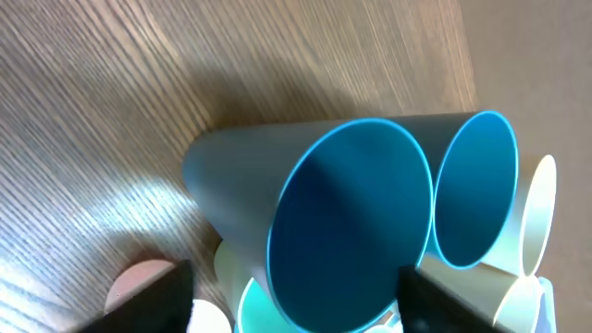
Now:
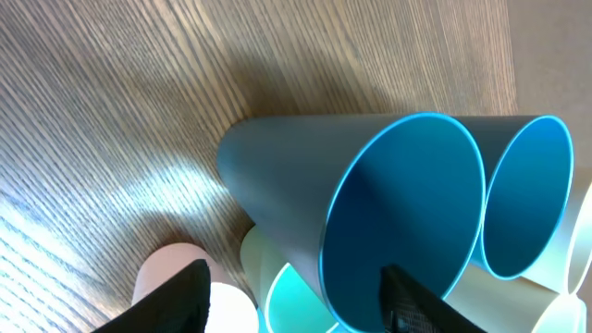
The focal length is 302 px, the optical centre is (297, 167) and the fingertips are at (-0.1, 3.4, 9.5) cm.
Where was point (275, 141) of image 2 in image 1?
[230, 153]
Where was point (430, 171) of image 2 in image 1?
[382, 172]
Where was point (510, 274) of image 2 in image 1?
[467, 263]
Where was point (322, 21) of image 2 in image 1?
[279, 29]
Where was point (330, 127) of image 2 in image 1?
[277, 137]
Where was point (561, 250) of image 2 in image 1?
[514, 235]
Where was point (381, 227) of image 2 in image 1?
[343, 228]
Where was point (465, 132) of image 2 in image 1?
[406, 134]
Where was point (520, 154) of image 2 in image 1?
[465, 149]
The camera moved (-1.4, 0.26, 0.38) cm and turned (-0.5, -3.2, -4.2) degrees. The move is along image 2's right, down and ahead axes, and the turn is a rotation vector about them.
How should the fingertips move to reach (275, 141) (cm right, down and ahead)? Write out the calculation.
Match in image 1: (230, 153)
Lens distortion: small
With the camera's turn undone = (230, 153) rotated by (0.5, 3.2, 4.2) degrees = (249, 146)
Shift in x = 249 - 275 = -26 px
Pixels from centre = 249 - 297 = -48 px
Depth = (focal length * move right - pixels from centre * move ahead) / shift = (302 * (-1.4) - (-48) * 0.38) / (-26) = (-422.8 - (-18.24)) / (-26) = -404.56 / (-26) = 15.6 cm
Right of the camera = (x - centre x) * depth / focal length = (275 - 297) * 15.6 / 302 = -1.1 cm
Down from the camera = (y - centre y) * depth / focal length = (141 - 167) * 15.6 / 302 = -1.3 cm
From the fingertips = (right, down, depth) - fingertips = (-1.1, -1.3, 15.6) - (-0.1, 3.4, 9.5) = (-1.0, -4.7, 6.1) cm
Between the fingers? no
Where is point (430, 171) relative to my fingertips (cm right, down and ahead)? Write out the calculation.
Match in image 1: (382, 172)
Lens distortion: small
With the camera's turn undone = (382, 172) rotated by (0.5, 3.2, 4.2) degrees = (400, 176)
Shift in x = 400 - 430 = -30 px
Pixels from centre = 400 - 297 = 103 px
Depth = (focal length * move right - pixels from centre * move ahead) / shift = (302 * (-1.4) - 103 * 0.38) / (-30) = (-422.8 - 39.14) / (-30) = -461.94 / (-30) = 15.4 cm
Right of the camera = (x - centre x) * depth / focal length = (430 - 297) * 15.4 / 302 = 6.8 cm
Down from the camera = (y - centre y) * depth / focal length = (171 - 167) * 15.4 / 302 = 0.2 cm
From the fingertips = (right, down, depth) - fingertips = (6.8, 0.2, 15.4) - (-0.1, 3.4, 9.5) = (6.9, -3.2, 5.9) cm
Between the fingers? no
